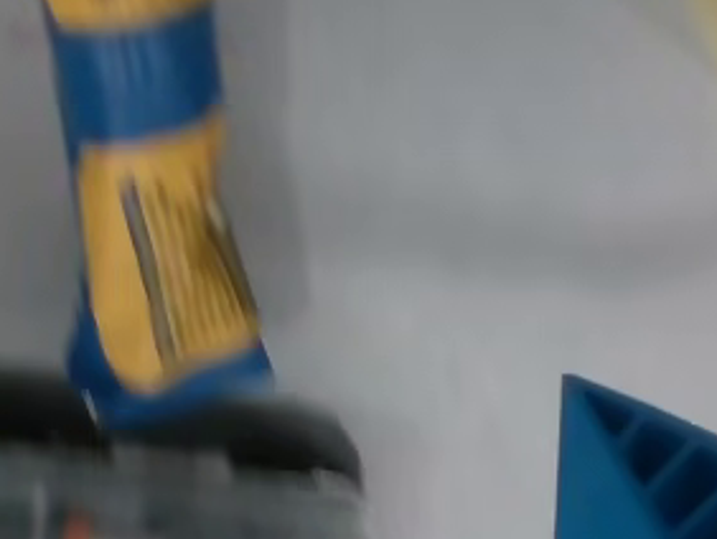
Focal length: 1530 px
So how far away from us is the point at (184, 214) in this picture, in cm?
29.1 cm.

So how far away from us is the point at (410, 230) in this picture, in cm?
32.7 cm.

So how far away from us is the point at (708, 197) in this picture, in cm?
32.9 cm.

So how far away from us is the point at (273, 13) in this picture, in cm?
31.1 cm.

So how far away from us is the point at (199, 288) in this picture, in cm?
29.7 cm.

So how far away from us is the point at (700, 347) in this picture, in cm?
33.9 cm.

